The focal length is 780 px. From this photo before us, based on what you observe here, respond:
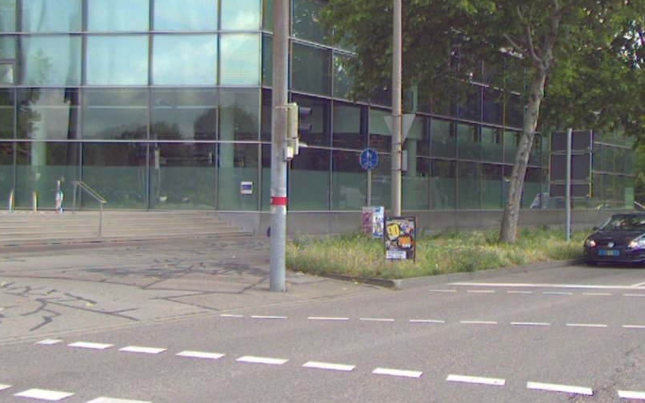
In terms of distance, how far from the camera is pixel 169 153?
177 feet

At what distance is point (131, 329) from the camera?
9492 mm

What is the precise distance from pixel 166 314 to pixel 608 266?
1265 cm

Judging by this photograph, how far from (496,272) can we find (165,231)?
448 inches

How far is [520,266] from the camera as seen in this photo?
18802 mm

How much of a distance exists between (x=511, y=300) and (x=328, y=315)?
144 inches

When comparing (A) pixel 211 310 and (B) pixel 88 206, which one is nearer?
(A) pixel 211 310

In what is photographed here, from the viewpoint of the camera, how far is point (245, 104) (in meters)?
29.4

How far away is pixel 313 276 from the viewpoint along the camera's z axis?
15.1 m

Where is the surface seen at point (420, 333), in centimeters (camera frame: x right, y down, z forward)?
(116, 152, 951)

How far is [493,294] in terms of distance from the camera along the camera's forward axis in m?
13.6

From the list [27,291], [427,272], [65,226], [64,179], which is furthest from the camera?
[64,179]

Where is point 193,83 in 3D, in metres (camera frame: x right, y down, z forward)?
(-4.94, -4.34, 29.47)

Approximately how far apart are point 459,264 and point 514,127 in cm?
4660

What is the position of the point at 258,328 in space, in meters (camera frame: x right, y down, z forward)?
(-0.79, 1.51, 9.62)

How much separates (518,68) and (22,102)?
107 ft

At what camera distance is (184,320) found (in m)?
10.2

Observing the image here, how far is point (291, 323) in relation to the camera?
33.2 ft

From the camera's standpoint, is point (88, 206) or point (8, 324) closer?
point (8, 324)

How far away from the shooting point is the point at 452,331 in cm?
969

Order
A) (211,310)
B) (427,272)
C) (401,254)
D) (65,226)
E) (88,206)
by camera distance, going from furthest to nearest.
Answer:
(88,206) > (65,226) > (401,254) > (427,272) > (211,310)

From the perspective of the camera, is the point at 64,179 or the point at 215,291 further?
the point at 64,179

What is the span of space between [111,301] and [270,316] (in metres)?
2.50
